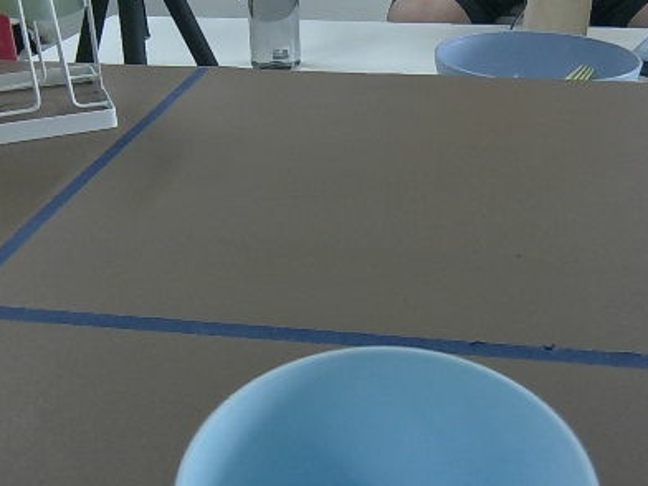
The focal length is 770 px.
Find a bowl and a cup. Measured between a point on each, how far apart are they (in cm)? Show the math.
Bowl: at (508, 53), depth ≈ 82.0 cm
Cup: at (419, 453), depth ≈ 17.9 cm
Offset across the image ≈ 30.4 cm
Depth offset = 82.0 − 17.9 = 64.1 cm
Total distance = √(offset across the image² + depth offset²) = √(30.4² + 64.1²) = 70.9 cm
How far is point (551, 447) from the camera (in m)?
0.15
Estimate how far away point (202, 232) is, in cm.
41.2
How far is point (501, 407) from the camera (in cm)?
16.4
